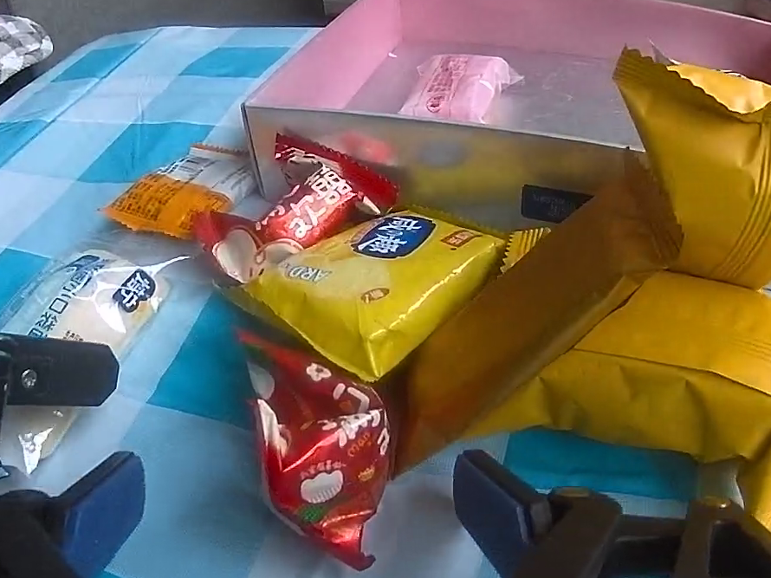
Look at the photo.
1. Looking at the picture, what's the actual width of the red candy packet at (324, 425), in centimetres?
approx. 3.2 cm
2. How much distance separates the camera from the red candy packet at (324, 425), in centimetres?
approx. 14.9 cm
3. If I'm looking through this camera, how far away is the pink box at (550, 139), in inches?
approx. 7.7 in
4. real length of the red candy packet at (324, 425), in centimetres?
approx. 5.2 cm
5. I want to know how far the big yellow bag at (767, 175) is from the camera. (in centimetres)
approx. 10.6 cm
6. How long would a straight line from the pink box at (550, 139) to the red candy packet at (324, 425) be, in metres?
approx. 0.123 m
